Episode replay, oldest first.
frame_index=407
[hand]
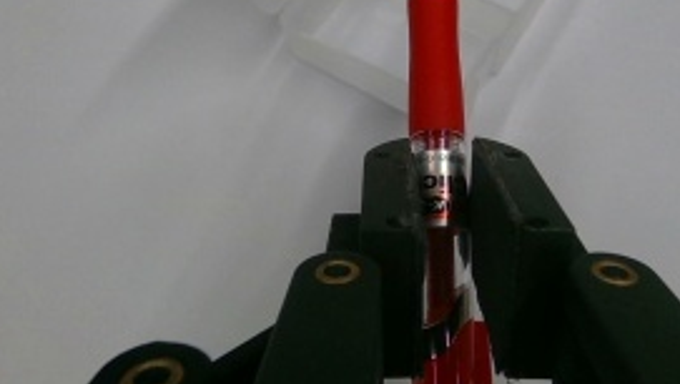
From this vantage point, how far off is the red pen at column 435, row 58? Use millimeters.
Roughly 96 mm.
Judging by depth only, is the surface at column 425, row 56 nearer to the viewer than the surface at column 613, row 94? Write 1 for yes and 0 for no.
1
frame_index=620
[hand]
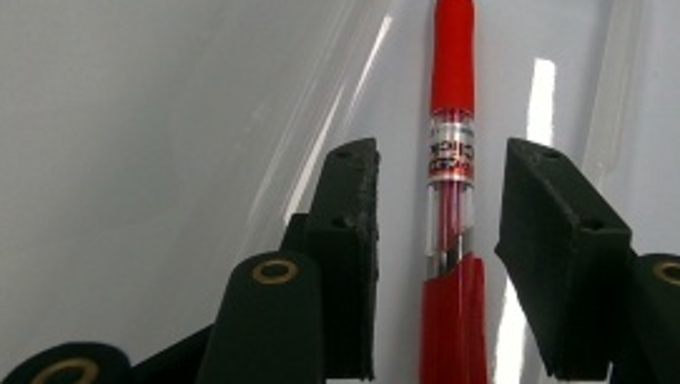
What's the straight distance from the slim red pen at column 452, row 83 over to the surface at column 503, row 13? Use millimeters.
That's roughly 39 mm.
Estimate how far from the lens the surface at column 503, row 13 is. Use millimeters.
The depth is 160 mm.
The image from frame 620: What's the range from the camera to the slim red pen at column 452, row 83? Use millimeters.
140 mm or so.
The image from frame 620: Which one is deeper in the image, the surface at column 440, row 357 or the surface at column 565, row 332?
The surface at column 440, row 357 is farther.
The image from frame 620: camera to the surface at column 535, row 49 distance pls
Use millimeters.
Roughly 156 mm.
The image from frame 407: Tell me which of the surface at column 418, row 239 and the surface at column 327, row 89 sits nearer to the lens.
It's the surface at column 418, row 239.
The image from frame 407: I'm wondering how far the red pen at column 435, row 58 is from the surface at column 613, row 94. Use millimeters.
Around 114 mm.
